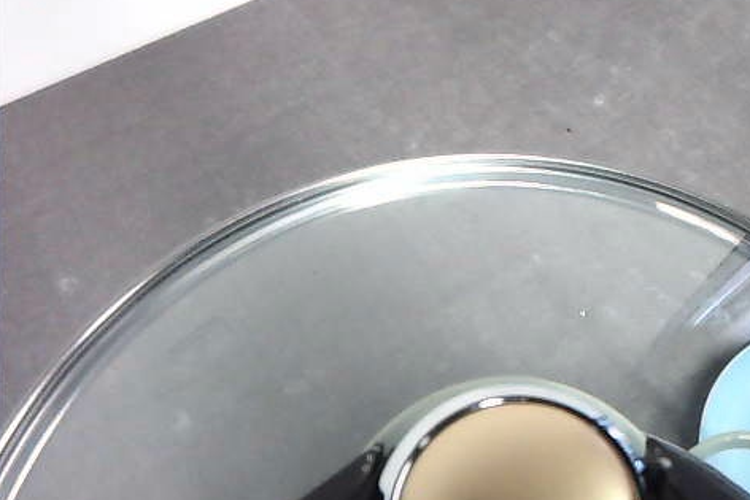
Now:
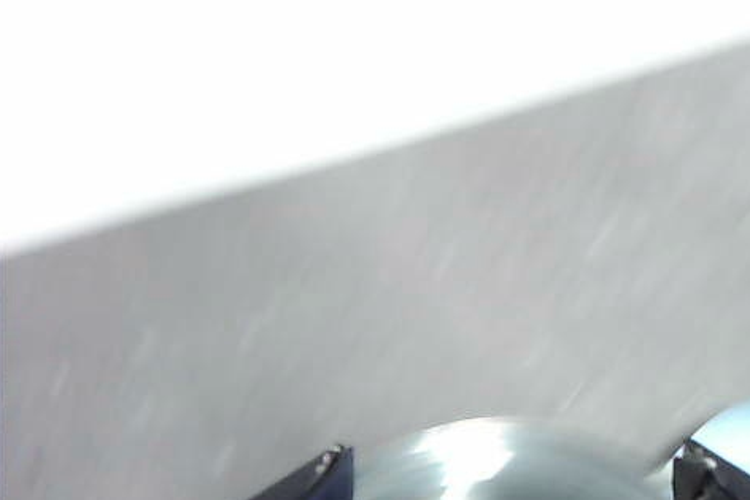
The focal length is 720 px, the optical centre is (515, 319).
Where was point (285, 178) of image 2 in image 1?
[210, 35]
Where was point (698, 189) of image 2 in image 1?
[724, 16]
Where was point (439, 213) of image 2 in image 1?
[408, 73]
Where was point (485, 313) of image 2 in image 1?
[477, 210]
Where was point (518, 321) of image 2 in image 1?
[518, 217]
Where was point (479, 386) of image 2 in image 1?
[479, 308]
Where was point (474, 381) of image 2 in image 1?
[473, 302]
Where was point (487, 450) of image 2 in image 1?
hidden
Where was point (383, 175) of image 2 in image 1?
[333, 21]
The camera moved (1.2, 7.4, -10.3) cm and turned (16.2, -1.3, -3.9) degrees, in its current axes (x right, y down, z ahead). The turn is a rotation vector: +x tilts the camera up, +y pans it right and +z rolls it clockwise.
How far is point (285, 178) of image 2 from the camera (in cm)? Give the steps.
Same point in image 1: (210, 35)
Lens distortion: small
Without the rotation = (210, 35) rotated by (-16.2, 1.3, 3.9) degrees = (261, 236)
Disparity in y = 236 - 178 = 58 px
Pixels from centre = 236 - 319 = -83 px
Depth = (focal length * move down - pixels from centre * move ahead) / disparity = (720 * 7.4 - (-83) * (-10.3)) / 58 = (5328 - 854.9) / 58 = 4473.1 / 58 = 77.1 cm
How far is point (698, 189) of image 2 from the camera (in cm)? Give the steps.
Same point in image 1: (724, 16)
Lens distortion: small
Without the rotation = (724, 16) rotated by (-16.2, 1.3, 3.9) degrees = (739, 248)
Disparity in y = 248 - 189 = 59 px
Pixels from centre = 248 - 319 = -71 px
Depth = (focal length * move down - pixels from centre * move ahead) / disparity = (720 * 7.4 - (-71) * (-10.3)) / 59 = (5328 - 731.3) / 59 = 4596.7 / 59 = 77.9 cm
